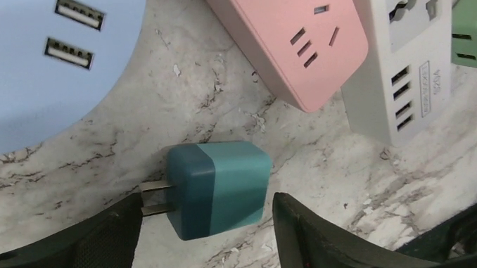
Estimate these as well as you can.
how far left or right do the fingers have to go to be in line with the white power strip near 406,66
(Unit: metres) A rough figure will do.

About 0.10 metres to the right, I think.

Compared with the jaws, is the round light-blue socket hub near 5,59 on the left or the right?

Left, that's it.

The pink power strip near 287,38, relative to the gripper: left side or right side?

The pink power strip near 287,38? right.

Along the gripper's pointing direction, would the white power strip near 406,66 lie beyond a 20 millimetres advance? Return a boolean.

True

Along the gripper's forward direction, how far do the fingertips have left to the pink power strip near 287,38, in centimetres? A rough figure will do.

About 3 centimetres.

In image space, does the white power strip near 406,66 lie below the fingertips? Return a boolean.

False.

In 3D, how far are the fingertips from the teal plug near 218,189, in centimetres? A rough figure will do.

2 centimetres.

